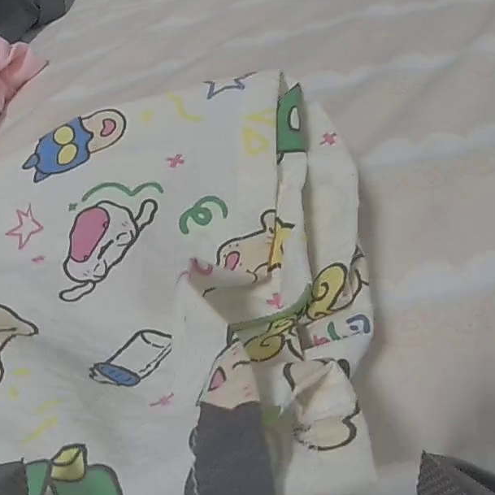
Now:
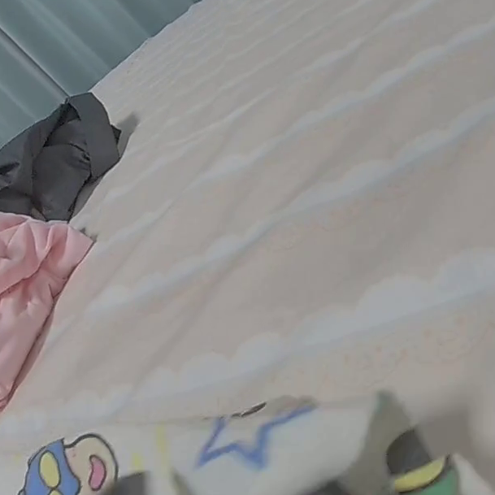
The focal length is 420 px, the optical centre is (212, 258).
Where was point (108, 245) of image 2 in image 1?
[60, 67]
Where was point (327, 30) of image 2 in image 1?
out of view
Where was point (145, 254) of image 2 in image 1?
[101, 68]
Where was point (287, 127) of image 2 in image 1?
[223, 6]
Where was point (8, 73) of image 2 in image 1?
out of view
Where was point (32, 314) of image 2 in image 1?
out of view
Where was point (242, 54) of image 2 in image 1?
out of view
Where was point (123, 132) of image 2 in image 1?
out of view
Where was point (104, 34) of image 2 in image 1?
out of view
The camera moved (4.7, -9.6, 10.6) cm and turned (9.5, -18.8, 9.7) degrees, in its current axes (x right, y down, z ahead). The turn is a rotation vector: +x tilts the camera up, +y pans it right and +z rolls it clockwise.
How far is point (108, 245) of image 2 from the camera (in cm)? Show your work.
Same point in image 1: (60, 67)
Lens distortion: too large to triangulate
Estimated depth ≈ 34.1 cm
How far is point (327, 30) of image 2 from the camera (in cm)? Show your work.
Same point in image 1: out of view, so can't triangulate
Estimated depth ≈ 33.0 cm
